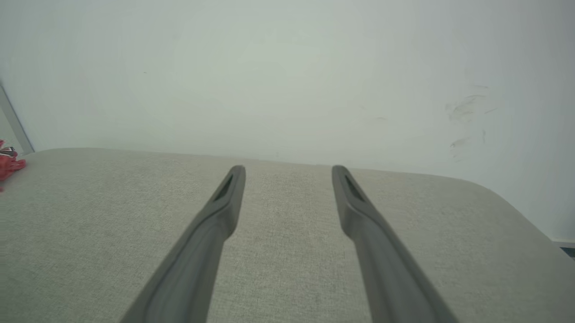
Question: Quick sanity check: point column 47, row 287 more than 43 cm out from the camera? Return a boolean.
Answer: False

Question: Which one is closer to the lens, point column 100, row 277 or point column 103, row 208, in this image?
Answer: Point column 100, row 277

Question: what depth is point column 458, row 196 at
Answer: 37.0 cm

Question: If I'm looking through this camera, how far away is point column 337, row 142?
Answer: 59.8 cm

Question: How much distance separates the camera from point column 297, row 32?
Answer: 50.3 cm

